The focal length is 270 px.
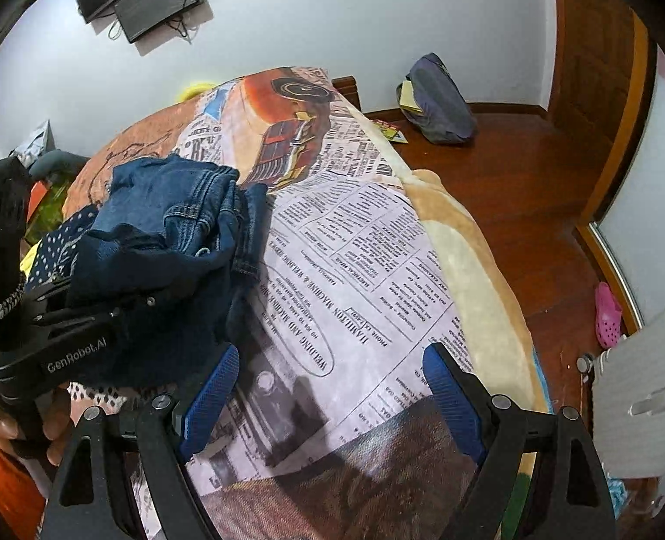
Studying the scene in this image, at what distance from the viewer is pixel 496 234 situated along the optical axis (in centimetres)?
83.0

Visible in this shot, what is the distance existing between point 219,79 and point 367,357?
4.745 feet

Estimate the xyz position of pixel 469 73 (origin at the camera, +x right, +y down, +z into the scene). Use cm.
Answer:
(78.5, -112.9, 108.1)

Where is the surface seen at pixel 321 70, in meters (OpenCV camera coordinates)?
(-0.028, -0.551, 0.592)

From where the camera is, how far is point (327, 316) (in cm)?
17.9

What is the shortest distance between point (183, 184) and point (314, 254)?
0.138 metres

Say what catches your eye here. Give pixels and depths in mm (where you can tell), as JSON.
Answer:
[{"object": "grey bag", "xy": [441, 107], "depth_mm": 1029}, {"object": "pink sandal", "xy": [607, 314]}, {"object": "navy dotted garment", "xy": [62, 246]}, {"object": "white cabinet", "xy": [642, 382]}, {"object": "crumpled jeans", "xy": [171, 216], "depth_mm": 188}, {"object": "wooden floor", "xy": [533, 185], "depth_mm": 916}]

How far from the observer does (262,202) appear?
0.832 feet

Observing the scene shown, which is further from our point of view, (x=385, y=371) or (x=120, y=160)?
(x=120, y=160)

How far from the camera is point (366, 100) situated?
124.1 centimetres

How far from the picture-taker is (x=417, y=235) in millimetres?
218

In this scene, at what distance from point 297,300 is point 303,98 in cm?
49.2

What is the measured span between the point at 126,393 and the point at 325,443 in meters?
0.179

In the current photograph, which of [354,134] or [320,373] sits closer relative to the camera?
[320,373]

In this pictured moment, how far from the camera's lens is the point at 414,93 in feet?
3.450

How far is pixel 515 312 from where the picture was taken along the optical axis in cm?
19.6

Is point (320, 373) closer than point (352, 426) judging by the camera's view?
No

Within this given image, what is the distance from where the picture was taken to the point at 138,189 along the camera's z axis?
9.36 inches
